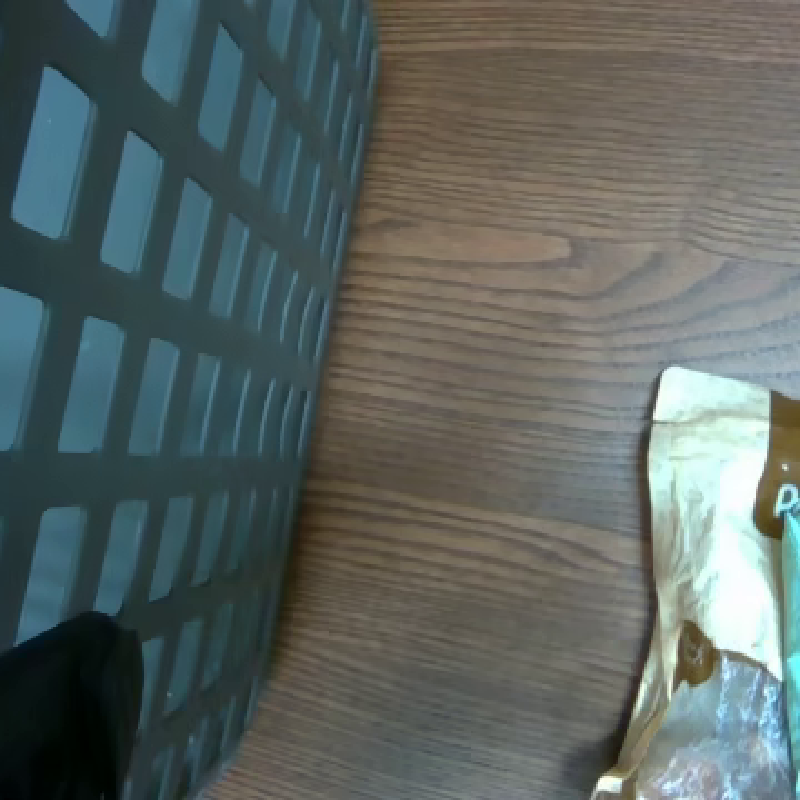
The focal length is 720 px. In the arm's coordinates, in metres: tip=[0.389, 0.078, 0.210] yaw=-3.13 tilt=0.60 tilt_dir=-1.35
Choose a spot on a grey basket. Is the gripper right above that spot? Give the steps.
Grey basket: at (63, 170)
Spot straight below the gripper: (541, 544)
Gap right in the picture ~ -0.070 m
Gap up in the picture ~ 0.075 m
Picture right, in the arm's axes = (cos(yaw), sin(yaw)) = (cos(-3.13), sin(-3.13)) = (-1.000, -0.012)
Picture up, in the arm's axes = (-sin(yaw), cos(yaw)) = (0.012, -1.000)
Move = gap right * picture right + gap up * picture up = -0.070 * (-1.000, -0.012) + 0.075 * (0.012, -1.000) = (0.071, -0.074) m
New position = tip + move = (0.389, 0.078) + (0.071, -0.074) = (0.460, 0.004) m
Distance to move = sqrt(0.071**2 + (-0.074)**2) = 0.103 m
Lined up (within 0.02 m)? 0.103 >= 0.02, so no
